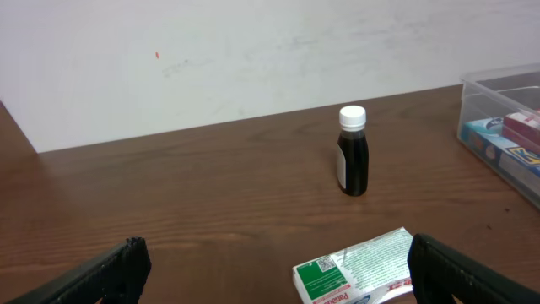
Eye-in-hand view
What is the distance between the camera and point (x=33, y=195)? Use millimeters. 479 mm
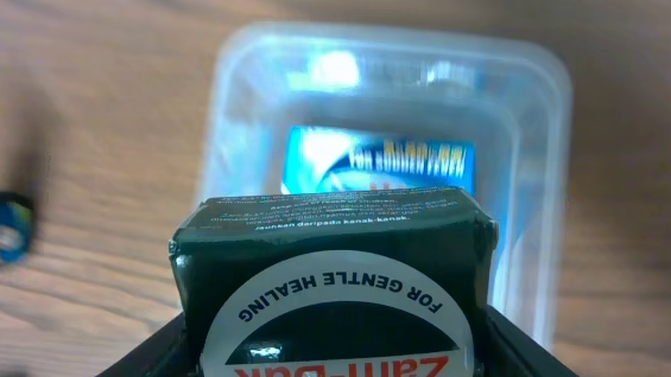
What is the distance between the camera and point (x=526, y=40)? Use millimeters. 241 mm
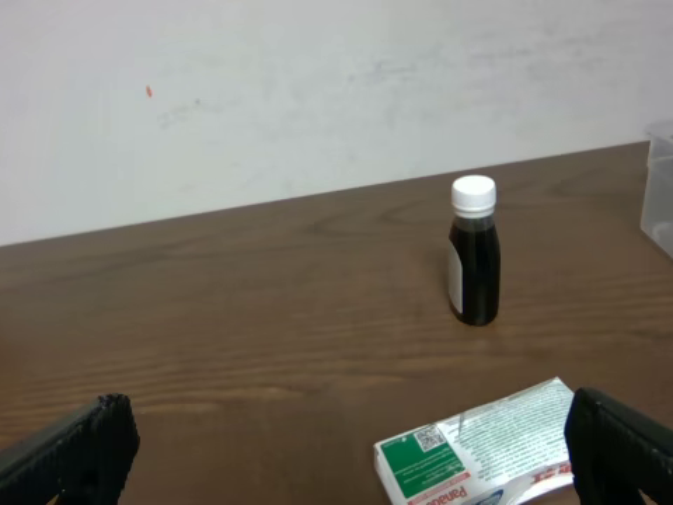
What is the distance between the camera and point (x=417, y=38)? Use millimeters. 523 mm
